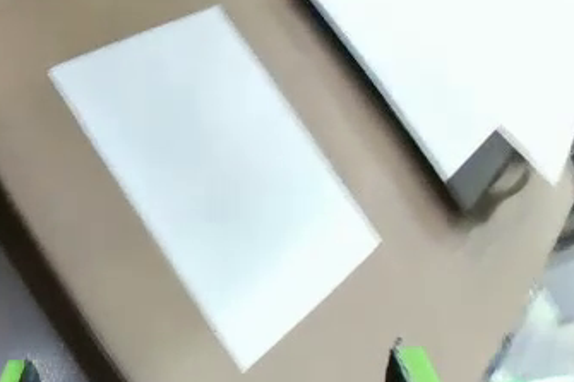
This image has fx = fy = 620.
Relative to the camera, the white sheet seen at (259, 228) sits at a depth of 21.6 in.
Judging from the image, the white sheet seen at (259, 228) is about 11.8 in long.
